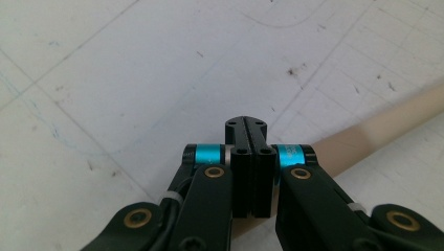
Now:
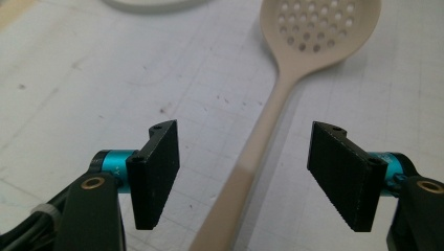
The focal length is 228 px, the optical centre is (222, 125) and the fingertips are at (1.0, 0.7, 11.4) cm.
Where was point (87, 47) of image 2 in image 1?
out of view
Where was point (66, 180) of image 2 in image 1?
[141, 132]
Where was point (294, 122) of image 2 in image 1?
out of view
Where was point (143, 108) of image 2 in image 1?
[264, 60]
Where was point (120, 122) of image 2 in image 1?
[228, 71]
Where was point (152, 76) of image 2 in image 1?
[281, 16]
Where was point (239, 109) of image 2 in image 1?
[408, 104]
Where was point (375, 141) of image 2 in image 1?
out of view
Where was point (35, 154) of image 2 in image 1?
[104, 81]
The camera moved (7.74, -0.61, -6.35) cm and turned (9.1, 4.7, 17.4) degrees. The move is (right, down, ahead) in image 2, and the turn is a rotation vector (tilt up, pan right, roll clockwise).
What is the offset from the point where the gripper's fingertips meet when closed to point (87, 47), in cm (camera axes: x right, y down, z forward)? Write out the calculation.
In image 1: out of view, so can't triangulate
Estimated depth ~ 25.4 cm
Right of the camera ~ -15.2 cm
Down from the camera ~ -8.8 cm
From the fingertips = (right, down, depth) - fingertips = (-15.2, -8.8, 25.4) - (1.0, 0.7, 11.4) = (-16.2, -9.5, 14.0) cm
Between the fingers? no
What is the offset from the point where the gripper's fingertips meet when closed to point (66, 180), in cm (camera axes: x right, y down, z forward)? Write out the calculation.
In image 1: (141, 132)
Lens distortion: small
Corrected for the turn = (141, 132) rotated by (-9.1, -4.7, -17.4) degrees = (129, 198)
Parallax in x = 129 - 66 = 63 px
Pixels from centre = 129 - 222 = -93 px
Depth = (focal length * move right - pixels from centre * move ahead) / parallax = (228 * 7.74 - (-93) * (-6.35)) / 63 = (1764.72 - 590.55) / 63 = 1174.17 / 63 = 18.6 cm
Right of the camera = (x - centre x) * depth / focal length = (66 - 222) * 18.6 / 228 = -12.7 cm
Down from the camera = (y - centre y) * depth / focal length = (180 - 125) * 18.6 / 228 = 4.5 cm
From the fingertips = (right, down, depth) - fingertips = (-12.7, 4.5, 18.6) - (1.0, 0.7, 11.4) = (-13.7, 3.8, 7.2) cm
Between the fingers? no
